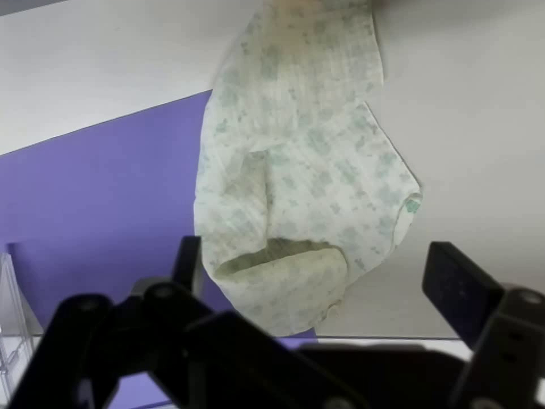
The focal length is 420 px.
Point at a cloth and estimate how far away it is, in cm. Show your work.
Location: (307, 186)
Edge pixels: (196, 190), (387, 137)
Size in the image = √((387 - 196)² + (190 - 137)²) = 198 px
True size ≈ 17.4 cm
Depth = focal length · true size / size in the image = 420 · 17.4 / 198 = 36.9 cm
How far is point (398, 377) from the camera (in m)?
0.087
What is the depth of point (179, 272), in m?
0.130
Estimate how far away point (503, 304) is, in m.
0.113
